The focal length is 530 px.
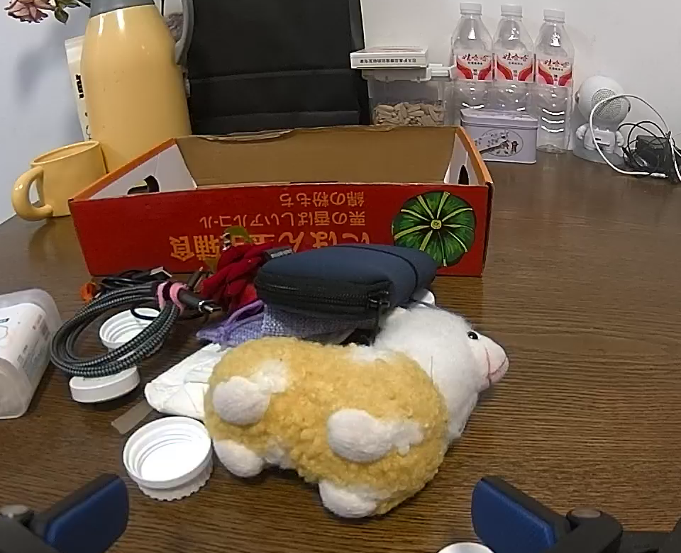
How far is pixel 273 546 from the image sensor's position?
184 mm

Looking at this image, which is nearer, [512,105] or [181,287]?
[181,287]

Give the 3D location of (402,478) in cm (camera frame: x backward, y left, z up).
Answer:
(-17.5, -2.3, -7.1)

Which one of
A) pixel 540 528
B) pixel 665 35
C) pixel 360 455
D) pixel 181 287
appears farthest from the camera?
pixel 665 35

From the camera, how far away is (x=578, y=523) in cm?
8.1

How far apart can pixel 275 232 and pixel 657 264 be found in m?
0.32

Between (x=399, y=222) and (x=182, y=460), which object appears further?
(x=399, y=222)

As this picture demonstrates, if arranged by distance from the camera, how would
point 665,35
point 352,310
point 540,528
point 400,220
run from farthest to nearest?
point 665,35, point 400,220, point 352,310, point 540,528

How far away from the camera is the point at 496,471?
21.4 centimetres

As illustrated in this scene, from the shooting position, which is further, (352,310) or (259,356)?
(352,310)

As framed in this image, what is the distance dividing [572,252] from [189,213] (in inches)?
12.24

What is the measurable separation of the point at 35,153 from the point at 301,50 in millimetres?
637

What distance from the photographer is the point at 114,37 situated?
23.01 inches

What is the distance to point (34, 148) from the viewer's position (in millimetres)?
952

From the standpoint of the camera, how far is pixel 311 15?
668 millimetres

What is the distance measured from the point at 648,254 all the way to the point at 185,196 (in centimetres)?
39.3

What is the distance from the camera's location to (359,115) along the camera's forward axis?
2.349 ft

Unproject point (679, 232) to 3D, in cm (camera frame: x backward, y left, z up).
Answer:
(-47.0, -35.5, 5.9)

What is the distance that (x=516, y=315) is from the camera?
332mm

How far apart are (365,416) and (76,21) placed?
0.97 m

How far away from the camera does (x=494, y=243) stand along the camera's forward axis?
43.7cm

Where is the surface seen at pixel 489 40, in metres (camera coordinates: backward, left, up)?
(-0.722, -0.226, 0.362)

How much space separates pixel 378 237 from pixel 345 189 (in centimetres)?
4.2
